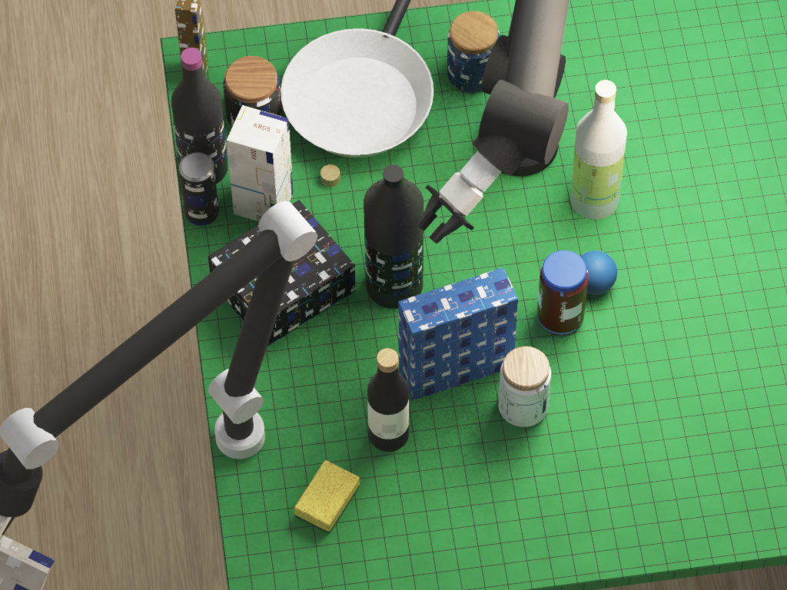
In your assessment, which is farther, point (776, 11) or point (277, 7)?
point (277, 7)

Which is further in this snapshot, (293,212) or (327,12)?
(327,12)

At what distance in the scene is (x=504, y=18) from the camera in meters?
4.687

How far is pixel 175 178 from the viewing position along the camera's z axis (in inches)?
220.93

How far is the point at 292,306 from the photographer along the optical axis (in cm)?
433.3

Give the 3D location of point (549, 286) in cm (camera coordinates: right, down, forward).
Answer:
(22.9, -1.3, 428.0)

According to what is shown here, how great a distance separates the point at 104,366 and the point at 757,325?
108.0 cm

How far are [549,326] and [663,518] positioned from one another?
13.71 inches

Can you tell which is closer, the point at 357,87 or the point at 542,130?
the point at 542,130

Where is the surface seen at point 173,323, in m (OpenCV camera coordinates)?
(-0.293, 0.037, 3.871)

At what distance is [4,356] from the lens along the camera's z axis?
5.414 m

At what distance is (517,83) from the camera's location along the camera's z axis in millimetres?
4090

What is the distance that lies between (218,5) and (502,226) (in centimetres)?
150.6

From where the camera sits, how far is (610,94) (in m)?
4.247

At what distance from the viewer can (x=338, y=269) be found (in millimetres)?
4359

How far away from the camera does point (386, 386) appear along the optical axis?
13.598 feet

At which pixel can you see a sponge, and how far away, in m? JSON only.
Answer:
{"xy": [327, 496], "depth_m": 4.220}

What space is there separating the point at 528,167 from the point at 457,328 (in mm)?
417
